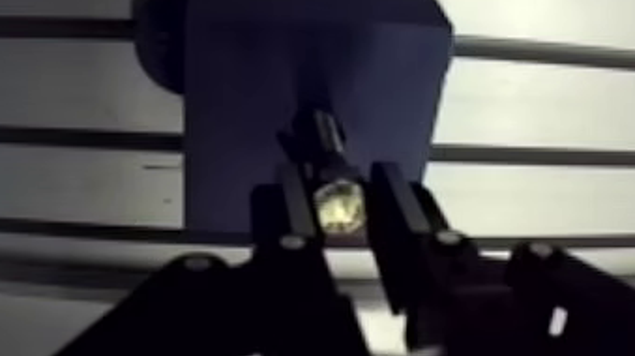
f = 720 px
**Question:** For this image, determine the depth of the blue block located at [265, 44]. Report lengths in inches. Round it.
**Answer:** 8 inches or so.

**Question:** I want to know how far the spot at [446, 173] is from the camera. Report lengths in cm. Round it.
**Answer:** Roughly 31 centimeters.

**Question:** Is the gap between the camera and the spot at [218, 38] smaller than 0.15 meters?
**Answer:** No

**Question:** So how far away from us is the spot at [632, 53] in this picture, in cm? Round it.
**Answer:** It's about 29 centimeters away.

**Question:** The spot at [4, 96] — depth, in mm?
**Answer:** Roughly 270 millimeters from the viewpoint.

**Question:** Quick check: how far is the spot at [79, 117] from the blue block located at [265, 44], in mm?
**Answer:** It comes to 120 millimeters.

